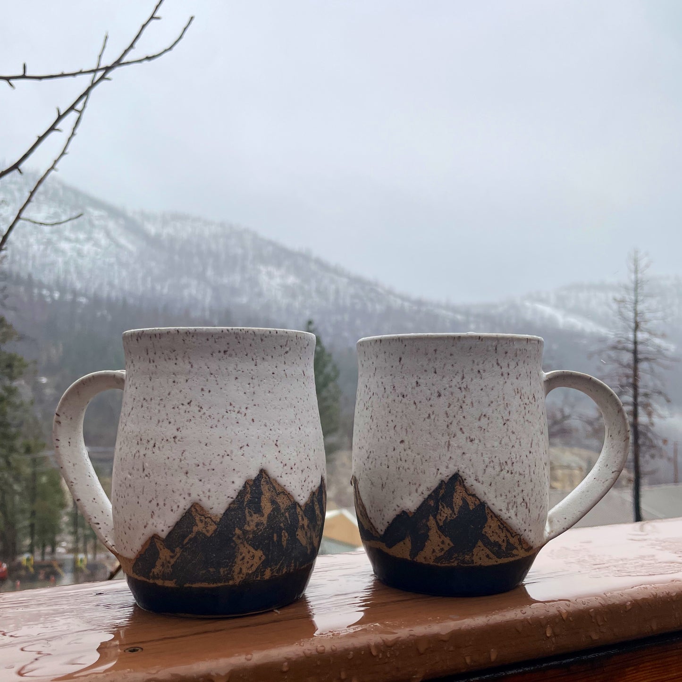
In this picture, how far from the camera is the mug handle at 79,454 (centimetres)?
37.0

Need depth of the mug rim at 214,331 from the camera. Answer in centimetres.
32.9

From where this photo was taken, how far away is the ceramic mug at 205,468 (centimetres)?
32.4

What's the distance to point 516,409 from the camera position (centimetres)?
35.8

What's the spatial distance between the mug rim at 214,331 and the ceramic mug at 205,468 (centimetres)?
5.6

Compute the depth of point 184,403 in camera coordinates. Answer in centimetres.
32.9

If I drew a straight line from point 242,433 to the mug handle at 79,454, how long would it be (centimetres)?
9.1

